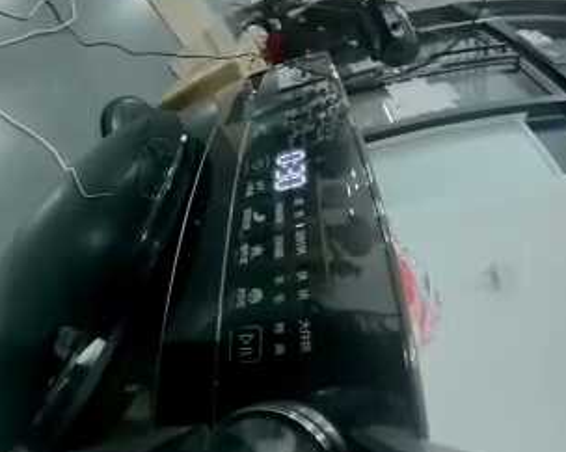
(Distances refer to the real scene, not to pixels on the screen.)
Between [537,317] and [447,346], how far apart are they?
0.302 meters

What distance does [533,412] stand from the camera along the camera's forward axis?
48.3cm

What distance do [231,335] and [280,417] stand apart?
0.046m

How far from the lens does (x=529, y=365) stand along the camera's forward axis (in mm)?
565

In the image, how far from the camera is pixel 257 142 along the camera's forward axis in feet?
0.667

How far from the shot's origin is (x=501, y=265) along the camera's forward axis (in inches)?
31.11

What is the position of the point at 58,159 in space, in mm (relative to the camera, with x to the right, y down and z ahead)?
(-686, -241, 753)

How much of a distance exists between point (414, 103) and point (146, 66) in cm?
179.1

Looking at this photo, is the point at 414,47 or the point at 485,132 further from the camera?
the point at 485,132

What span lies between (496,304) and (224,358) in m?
0.930

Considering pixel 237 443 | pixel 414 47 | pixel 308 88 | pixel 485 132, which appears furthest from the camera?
pixel 485 132

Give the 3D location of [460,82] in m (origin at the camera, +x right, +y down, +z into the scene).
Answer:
(1.403, -1.223, 2.034)

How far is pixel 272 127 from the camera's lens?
0.708 feet

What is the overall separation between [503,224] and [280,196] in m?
1.075

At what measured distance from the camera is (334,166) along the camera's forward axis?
16.4cm

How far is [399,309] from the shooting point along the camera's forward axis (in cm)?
10.9

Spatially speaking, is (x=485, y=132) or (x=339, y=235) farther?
(x=485, y=132)

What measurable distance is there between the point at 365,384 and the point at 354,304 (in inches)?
1.34

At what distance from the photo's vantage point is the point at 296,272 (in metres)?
0.129

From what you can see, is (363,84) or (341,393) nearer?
(341,393)

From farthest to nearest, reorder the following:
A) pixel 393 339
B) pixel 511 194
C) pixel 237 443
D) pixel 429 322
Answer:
1. pixel 511 194
2. pixel 429 322
3. pixel 393 339
4. pixel 237 443

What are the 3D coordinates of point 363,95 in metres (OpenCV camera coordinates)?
(0.654, -1.093, 2.273)

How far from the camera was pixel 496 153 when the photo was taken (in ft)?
4.878
